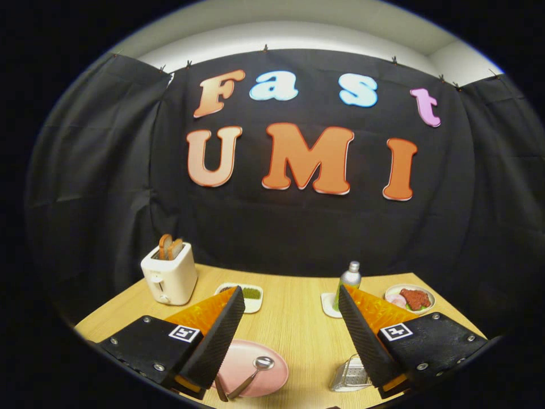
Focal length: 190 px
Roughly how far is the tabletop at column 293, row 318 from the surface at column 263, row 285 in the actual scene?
217mm
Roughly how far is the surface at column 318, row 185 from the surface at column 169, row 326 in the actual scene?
728mm
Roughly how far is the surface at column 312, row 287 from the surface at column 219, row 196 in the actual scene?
591mm
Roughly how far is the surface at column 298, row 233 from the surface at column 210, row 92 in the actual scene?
943mm
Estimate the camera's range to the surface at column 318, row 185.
731mm
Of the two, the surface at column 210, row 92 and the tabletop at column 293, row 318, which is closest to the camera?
the tabletop at column 293, row 318
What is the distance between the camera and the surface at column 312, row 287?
611mm
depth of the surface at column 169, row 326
64mm
